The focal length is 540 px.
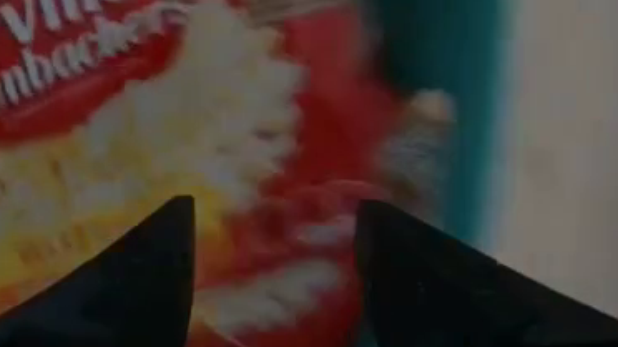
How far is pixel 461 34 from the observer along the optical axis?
0.498 feet

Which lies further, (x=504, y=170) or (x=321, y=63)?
(x=504, y=170)

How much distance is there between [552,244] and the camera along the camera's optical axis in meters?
0.273

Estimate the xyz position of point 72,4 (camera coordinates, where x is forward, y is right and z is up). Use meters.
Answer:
(0.139, -0.066, 0.047)

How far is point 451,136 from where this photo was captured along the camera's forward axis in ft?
0.520

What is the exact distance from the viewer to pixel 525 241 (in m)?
0.270

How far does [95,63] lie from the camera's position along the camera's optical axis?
141mm

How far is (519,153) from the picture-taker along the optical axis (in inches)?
10.55

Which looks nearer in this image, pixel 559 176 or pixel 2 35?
pixel 2 35

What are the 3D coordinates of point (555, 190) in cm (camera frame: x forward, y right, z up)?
(27.3, 11.5, -0.7)

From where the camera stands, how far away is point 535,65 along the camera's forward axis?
26.8cm

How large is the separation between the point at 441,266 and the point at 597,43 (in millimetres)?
242

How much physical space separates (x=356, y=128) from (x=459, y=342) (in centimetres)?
8.9

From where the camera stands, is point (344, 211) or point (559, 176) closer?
point (344, 211)

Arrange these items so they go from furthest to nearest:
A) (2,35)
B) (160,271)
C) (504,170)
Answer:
(504,170), (2,35), (160,271)

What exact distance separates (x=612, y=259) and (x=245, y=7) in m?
0.225

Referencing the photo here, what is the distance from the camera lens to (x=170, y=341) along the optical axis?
7.9 centimetres

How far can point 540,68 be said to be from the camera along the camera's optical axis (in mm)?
269

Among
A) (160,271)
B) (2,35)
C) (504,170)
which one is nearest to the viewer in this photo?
(160,271)

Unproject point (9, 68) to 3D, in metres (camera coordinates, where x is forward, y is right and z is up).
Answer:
(0.137, -0.083, 0.029)

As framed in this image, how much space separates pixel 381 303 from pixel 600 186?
0.726ft

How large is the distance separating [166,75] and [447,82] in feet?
0.263

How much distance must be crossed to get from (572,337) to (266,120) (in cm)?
10.4
